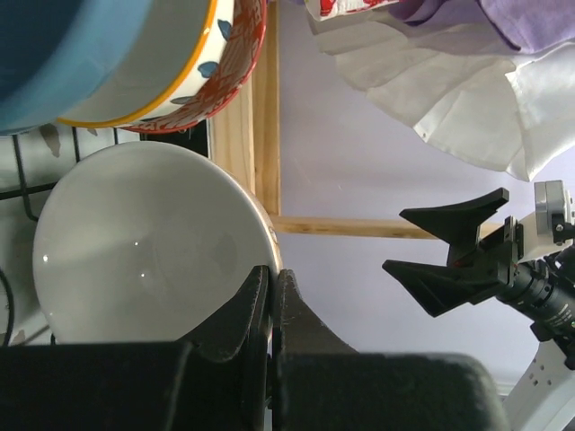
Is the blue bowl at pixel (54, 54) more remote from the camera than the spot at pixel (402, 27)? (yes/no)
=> no
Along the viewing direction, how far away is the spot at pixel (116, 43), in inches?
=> 3.2
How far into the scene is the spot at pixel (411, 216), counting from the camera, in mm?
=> 454
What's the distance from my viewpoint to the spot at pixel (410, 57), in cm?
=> 37.5
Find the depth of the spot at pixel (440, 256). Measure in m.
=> 0.724
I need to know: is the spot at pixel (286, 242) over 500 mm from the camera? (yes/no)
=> yes
